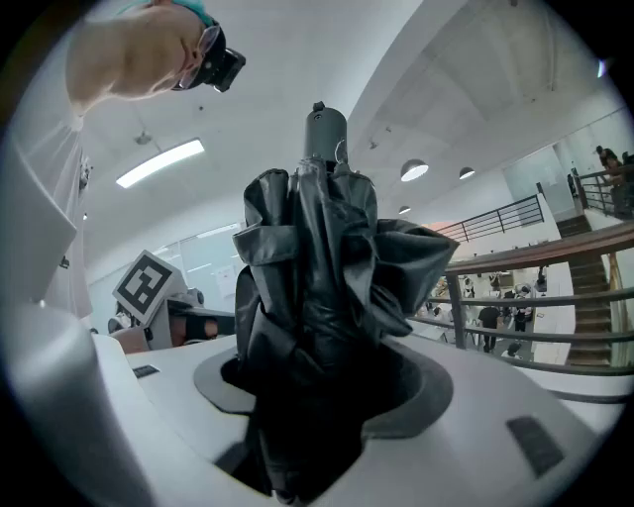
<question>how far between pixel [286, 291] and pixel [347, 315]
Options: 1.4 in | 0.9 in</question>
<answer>1.4 in</answer>
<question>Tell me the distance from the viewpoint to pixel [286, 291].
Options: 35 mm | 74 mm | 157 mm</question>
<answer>74 mm</answer>
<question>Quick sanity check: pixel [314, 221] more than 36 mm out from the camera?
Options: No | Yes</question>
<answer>Yes</answer>
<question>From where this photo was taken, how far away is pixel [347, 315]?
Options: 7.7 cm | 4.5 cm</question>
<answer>7.7 cm</answer>
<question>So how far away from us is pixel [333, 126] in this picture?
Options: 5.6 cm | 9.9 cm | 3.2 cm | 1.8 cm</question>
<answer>9.9 cm</answer>
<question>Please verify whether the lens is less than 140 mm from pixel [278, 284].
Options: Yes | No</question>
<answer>Yes</answer>
